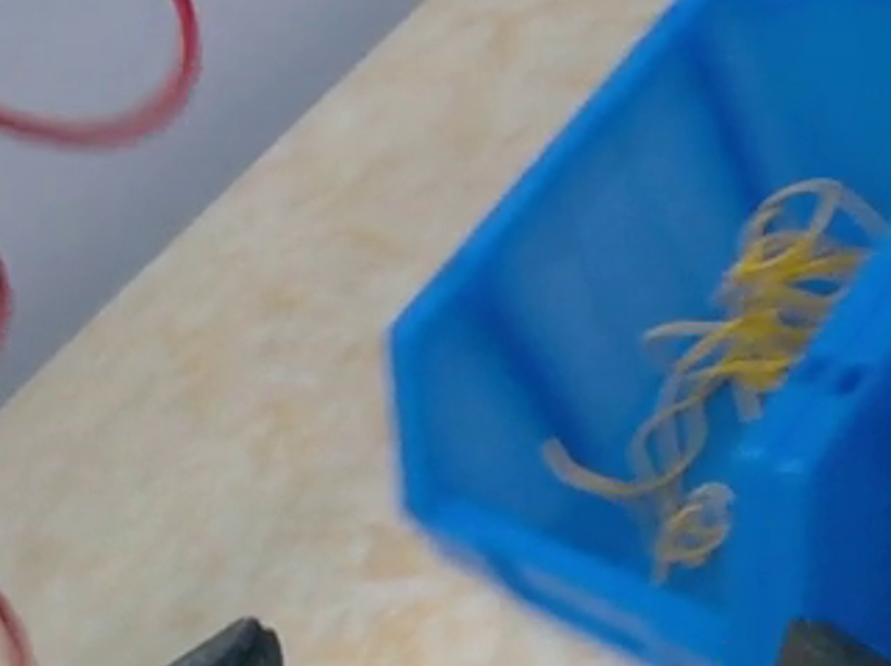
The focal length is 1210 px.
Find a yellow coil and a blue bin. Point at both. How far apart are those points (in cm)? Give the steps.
Yellow coil: at (742, 348), depth: about 44.9 cm
Blue bin: at (814, 65), depth: about 45.3 cm
Gap in the image plane: about 11.1 cm
Depth gap = 45.3 - 44.9 = 0.4 cm
Distance = sqrt(gap in the image plane^2 + depth gap^2) = sqrt(11.1^2 + 0.4^2) = 11.1 cm
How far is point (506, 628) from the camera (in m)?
0.448
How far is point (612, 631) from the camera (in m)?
0.384
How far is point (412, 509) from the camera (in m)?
0.420
